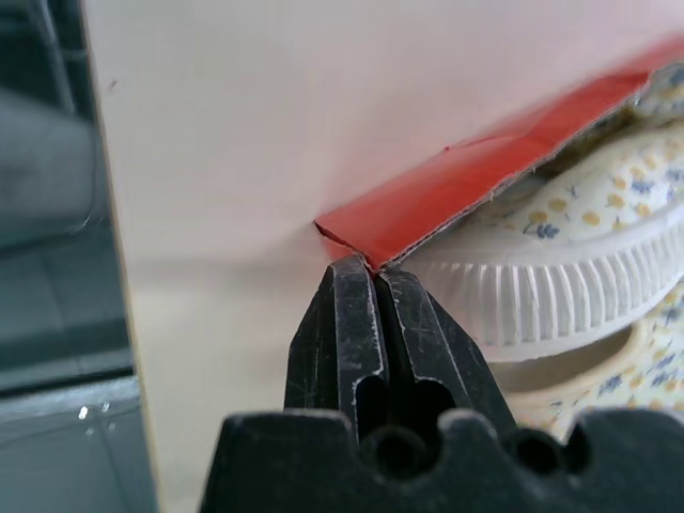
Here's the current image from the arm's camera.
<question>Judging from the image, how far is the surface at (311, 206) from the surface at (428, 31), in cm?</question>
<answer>Close to 7.3 cm.</answer>
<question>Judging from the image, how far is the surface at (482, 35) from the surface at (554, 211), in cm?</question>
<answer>Close to 7.3 cm.</answer>
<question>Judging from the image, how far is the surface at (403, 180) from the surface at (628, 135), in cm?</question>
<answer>Close to 7.6 cm.</answer>
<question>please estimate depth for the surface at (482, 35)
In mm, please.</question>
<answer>It's 150 mm away.</answer>
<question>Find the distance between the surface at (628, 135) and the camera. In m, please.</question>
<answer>0.141 m.</answer>
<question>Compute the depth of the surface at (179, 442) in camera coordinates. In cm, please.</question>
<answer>I'd say 15.6 cm.</answer>
